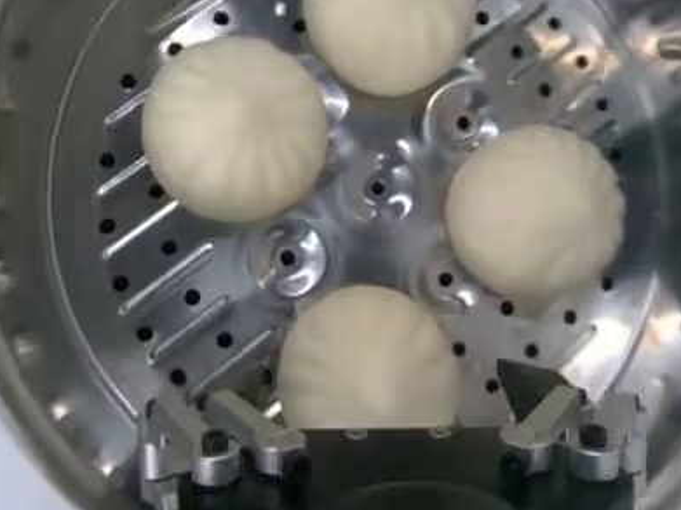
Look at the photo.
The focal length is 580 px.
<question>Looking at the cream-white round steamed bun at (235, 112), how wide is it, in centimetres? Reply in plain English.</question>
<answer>The real width of the cream-white round steamed bun at (235, 112) is roughly 7.0 cm.</answer>
